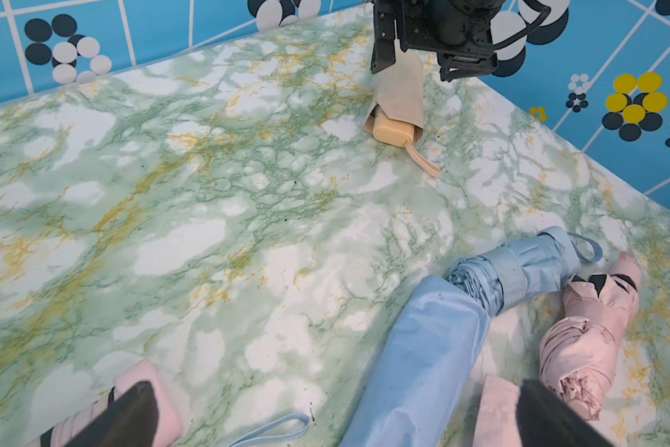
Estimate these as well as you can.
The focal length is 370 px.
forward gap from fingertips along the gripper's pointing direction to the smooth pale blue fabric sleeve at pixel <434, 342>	150 mm
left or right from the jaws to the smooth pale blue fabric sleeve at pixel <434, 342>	right
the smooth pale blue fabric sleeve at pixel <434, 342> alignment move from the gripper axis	84 mm right, 147 mm down
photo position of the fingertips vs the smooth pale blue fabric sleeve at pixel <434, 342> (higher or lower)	lower
